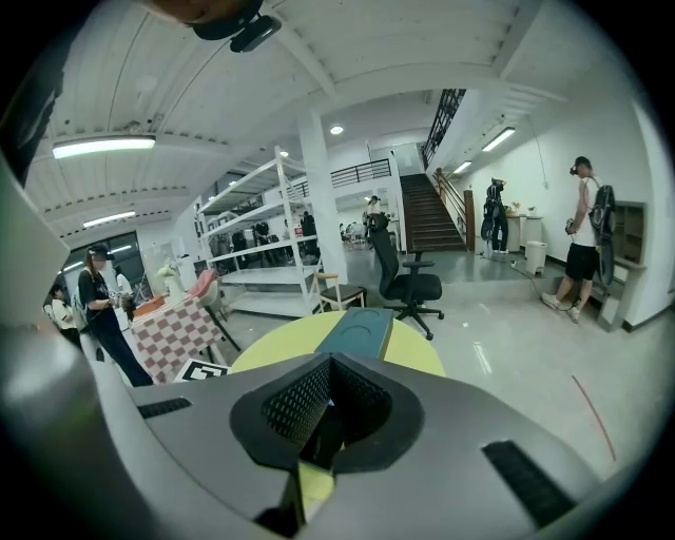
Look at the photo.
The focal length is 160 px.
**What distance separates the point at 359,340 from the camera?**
Approximately 0.38 m

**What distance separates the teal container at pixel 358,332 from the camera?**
Approximately 0.41 m

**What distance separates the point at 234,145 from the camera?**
Approximately 1.78 m

